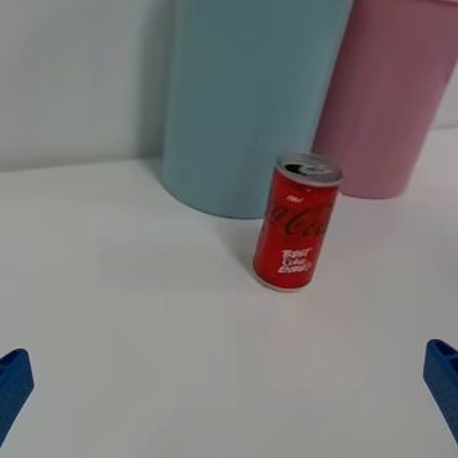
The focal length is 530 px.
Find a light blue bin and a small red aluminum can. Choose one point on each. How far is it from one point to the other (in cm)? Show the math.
Light blue bin: pixel (254, 63), depth ≈ 43.8 cm
Small red aluminum can: pixel (301, 204), depth ≈ 38.7 cm
Difference across the image ≈ 12.3 cm
Depth difference = 43.8 − 38.7 = 5.1 cm
Straight-line distance = √(difference across the image² + depth difference²) = √(12.3² + 5.1²) = 13.3 cm
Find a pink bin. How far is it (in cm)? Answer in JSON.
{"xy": [395, 56], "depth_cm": 51.5}
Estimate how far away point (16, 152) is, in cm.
53.0
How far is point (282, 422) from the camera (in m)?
0.31
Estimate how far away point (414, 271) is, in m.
0.48
